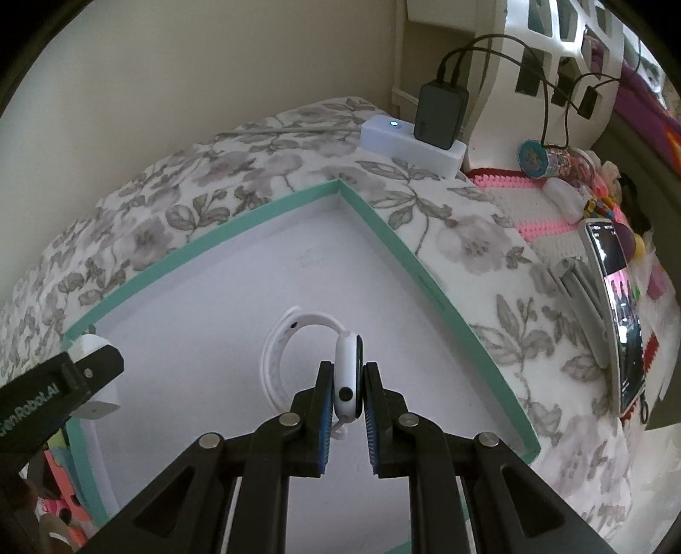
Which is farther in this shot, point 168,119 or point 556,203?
point 168,119

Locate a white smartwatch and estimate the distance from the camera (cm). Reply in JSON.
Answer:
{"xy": [347, 379], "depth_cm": 10.0}

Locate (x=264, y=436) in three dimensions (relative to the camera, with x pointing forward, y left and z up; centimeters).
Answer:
(6.7, 2.4, -4.0)

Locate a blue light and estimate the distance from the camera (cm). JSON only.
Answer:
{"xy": [394, 123], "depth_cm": 24.3}

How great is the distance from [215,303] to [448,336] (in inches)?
6.35

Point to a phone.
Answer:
(616,310)

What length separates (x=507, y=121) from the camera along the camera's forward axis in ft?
0.692

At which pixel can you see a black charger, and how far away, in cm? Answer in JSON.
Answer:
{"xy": [440, 114], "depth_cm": 18.9}

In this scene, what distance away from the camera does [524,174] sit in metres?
0.269

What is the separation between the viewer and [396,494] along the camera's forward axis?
4.56 inches

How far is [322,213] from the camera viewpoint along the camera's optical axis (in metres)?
0.206

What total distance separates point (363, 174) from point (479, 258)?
13.8cm

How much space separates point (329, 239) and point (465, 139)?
0.208m

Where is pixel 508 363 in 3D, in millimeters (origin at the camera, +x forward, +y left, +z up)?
(150, -111, -43)

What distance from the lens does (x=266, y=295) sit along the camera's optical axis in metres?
0.177

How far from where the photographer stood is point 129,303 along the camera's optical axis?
6.50 inches

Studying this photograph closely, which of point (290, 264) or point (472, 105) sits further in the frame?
point (472, 105)

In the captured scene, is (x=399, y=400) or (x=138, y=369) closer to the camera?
(x=399, y=400)

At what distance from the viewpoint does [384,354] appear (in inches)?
6.13

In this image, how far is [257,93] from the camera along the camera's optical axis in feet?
1.041

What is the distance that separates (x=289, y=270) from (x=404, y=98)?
1.403ft
